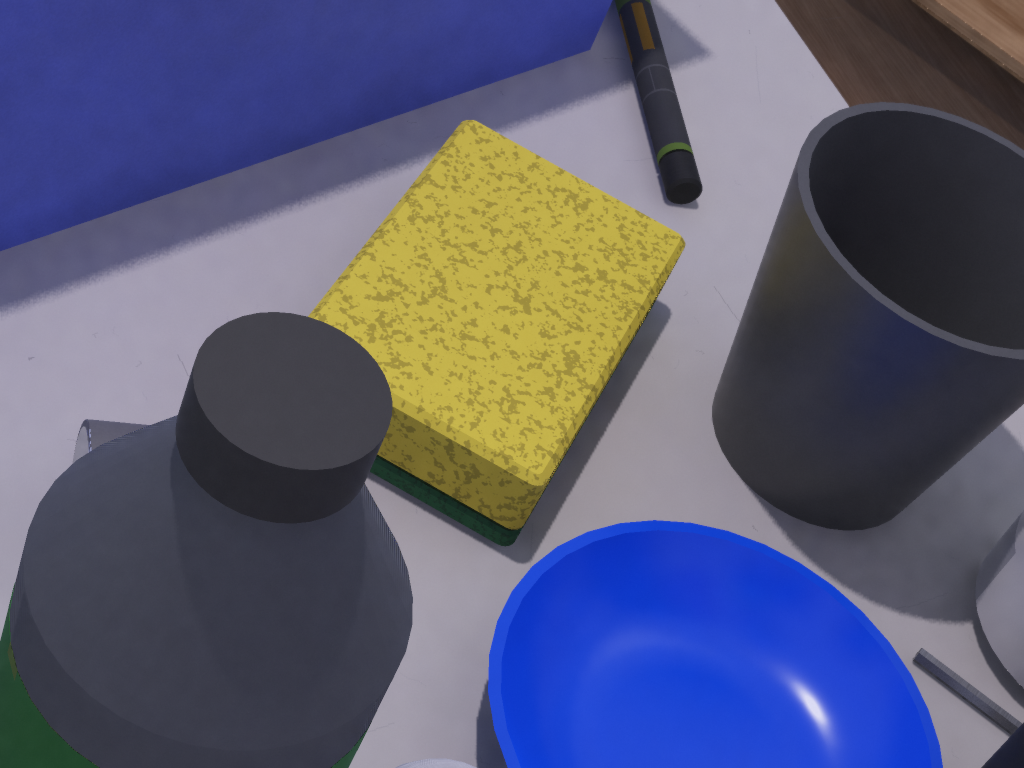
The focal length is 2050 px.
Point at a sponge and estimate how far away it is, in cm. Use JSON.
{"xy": [496, 322], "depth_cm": 51.6}
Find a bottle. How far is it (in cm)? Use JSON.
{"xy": [216, 573], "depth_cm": 30.6}
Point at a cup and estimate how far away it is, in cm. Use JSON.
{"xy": [850, 359], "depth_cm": 49.3}
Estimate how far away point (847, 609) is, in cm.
50.1
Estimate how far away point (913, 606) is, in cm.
53.7
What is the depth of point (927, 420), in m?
0.500
